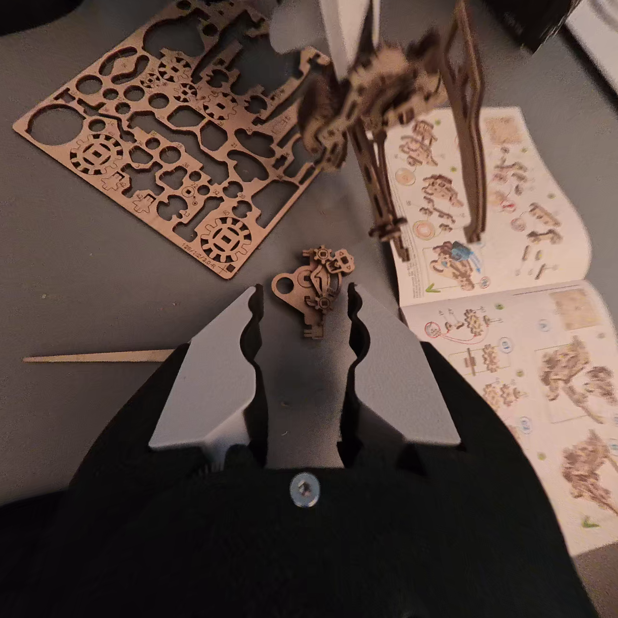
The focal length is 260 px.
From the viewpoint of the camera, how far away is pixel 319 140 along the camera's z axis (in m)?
0.119

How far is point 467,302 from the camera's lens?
0.170 m

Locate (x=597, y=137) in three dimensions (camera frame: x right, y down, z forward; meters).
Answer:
(0.242, -0.144, 0.218)

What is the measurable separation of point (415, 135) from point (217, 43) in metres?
0.162

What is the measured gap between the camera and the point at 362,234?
17.4 centimetres

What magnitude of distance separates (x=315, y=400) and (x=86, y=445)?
0.119 m

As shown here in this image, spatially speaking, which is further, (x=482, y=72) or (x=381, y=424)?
(x=482, y=72)

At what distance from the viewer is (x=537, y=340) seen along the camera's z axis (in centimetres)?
16.7

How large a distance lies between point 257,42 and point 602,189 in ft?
0.960

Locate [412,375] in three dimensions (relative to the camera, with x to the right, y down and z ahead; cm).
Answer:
(3.2, 2.0, 8.0)

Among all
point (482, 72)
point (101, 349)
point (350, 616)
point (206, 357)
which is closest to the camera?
point (350, 616)

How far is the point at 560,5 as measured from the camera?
0.648 ft

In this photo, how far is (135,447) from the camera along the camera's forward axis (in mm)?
61

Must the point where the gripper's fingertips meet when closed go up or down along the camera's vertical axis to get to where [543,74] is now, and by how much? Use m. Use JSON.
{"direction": "up", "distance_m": 0.192}

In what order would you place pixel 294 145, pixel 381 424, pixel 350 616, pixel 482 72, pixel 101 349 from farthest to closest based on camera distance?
pixel 482 72, pixel 294 145, pixel 101 349, pixel 381 424, pixel 350 616

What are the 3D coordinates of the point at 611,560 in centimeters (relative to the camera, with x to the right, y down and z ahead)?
(17.1, 14.2, 14.6)

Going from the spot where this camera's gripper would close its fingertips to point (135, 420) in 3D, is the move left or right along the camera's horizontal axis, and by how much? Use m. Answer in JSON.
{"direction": "left", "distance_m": 0.043}

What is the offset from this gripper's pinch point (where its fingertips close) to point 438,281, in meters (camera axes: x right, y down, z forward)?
(0.085, -0.005, 0.014)

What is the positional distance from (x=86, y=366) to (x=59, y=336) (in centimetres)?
2.3

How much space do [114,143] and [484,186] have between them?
0.684 feet

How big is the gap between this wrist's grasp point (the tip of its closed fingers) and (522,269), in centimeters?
14.8

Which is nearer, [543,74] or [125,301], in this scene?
[125,301]

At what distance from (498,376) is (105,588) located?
19.1 centimetres

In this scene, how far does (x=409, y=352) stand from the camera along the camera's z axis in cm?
8.8

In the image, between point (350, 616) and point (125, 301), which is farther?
point (125, 301)

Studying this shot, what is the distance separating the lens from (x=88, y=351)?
0.140 metres

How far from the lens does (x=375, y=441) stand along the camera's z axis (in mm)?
69
